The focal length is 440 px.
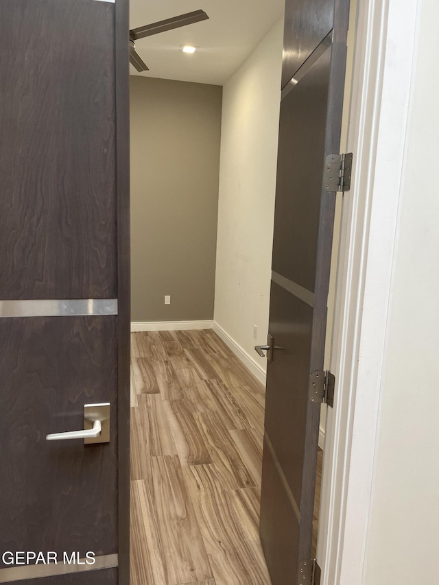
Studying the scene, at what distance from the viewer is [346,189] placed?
122 centimetres

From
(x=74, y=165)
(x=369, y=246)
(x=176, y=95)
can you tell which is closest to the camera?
(x=74, y=165)

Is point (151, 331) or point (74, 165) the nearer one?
point (74, 165)

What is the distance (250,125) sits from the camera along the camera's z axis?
3982 mm

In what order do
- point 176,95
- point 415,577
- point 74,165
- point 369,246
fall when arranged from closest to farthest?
1. point 74,165
2. point 369,246
3. point 415,577
4. point 176,95

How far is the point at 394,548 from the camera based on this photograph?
1.32 m

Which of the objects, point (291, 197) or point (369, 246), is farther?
point (291, 197)

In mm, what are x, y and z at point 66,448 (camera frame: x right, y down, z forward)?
(-346, 353, 1003)

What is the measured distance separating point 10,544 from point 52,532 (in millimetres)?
90

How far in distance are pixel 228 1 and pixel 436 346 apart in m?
2.75

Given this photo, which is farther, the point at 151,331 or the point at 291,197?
the point at 151,331

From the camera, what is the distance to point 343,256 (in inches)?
49.1

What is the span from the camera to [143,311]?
516 centimetres

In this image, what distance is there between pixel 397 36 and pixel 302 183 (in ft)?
1.60

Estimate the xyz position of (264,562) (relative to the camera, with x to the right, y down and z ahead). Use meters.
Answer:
(0.19, 1.12, 1.85)

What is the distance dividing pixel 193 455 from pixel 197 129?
369 centimetres

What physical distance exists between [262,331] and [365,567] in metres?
2.50

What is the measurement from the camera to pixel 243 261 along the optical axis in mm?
4234

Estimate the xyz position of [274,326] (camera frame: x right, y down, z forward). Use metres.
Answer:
(0.22, 0.14, 1.81)

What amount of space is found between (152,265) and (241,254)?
126 cm

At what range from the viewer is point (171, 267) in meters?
5.18

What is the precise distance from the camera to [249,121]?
4.03m

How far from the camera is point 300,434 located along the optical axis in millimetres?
1445
